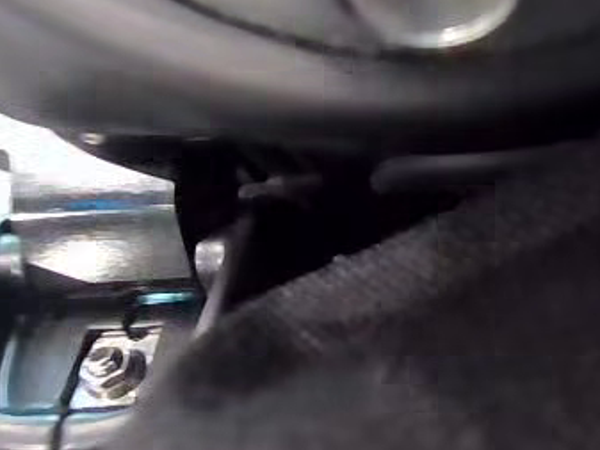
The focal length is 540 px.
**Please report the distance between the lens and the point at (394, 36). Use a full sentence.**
Looking through the camera, the point at (394, 36) is about 2.0 in away.

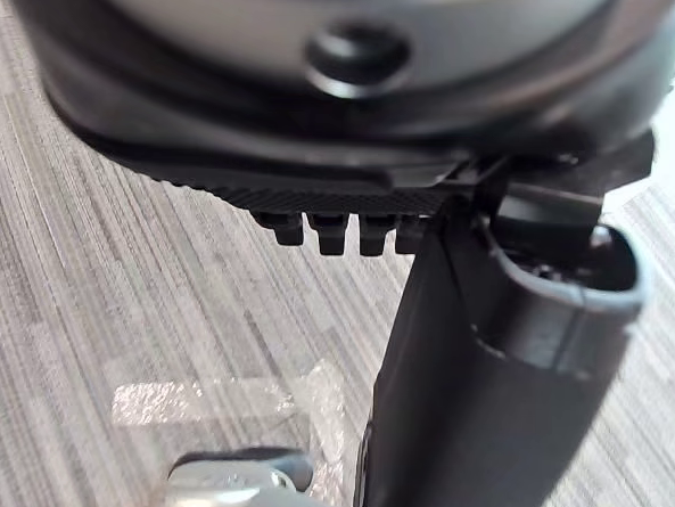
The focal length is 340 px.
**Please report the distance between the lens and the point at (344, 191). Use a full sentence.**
Looking through the camera, the point at (344, 191) is about 2.5 in away.

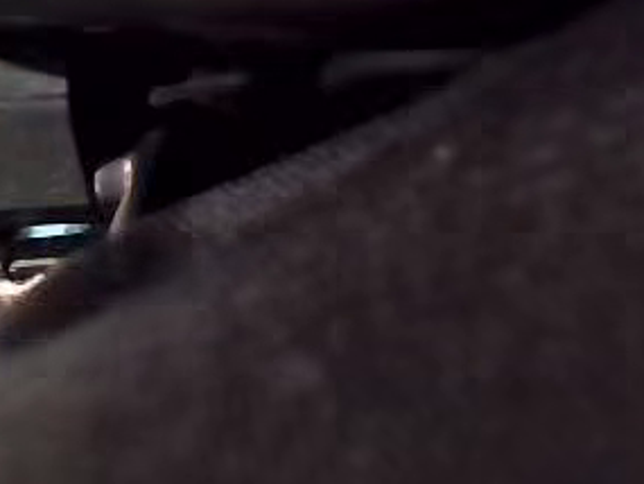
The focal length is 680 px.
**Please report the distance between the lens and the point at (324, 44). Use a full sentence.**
Looking through the camera, the point at (324, 44) is about 2.4 in away.

